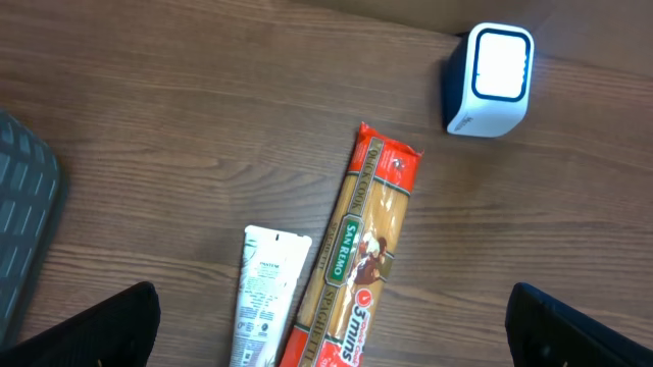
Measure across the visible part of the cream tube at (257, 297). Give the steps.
Physical span ≈ 5.6 cm
Edges: (237, 295), (290, 301)
Span in pixels = sqrt((290 - 237)^2 + (301 - 295)^2) = 53 px
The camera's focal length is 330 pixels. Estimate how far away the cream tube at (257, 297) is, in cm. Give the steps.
Distance = focal length * physical span / span in pixels = 330 * 5.6 / 53 = 34.9 cm
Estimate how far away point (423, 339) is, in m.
0.383
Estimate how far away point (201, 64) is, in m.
0.433
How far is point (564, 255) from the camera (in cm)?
43.7
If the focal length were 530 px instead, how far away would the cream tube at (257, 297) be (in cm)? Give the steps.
Distance = focal length * physical span / span in pixels = 530 * 5.6 / 53 = 56.0 cm
